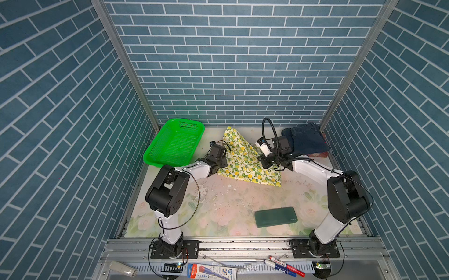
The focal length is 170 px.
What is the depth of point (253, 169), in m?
1.00
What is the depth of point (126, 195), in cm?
91.2
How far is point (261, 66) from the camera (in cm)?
93.2
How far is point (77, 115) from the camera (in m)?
0.62
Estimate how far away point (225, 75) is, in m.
0.98
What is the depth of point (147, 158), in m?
0.97
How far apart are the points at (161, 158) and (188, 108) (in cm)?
37.2
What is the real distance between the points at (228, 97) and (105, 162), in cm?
73.1
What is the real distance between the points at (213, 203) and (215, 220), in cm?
8.1
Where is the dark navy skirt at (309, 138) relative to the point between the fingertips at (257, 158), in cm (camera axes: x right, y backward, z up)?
35.0, -15.8, 11.2
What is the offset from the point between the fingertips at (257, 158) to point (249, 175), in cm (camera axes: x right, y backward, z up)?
-4.0, -4.4, -10.1
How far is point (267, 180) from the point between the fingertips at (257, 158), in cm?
14.3
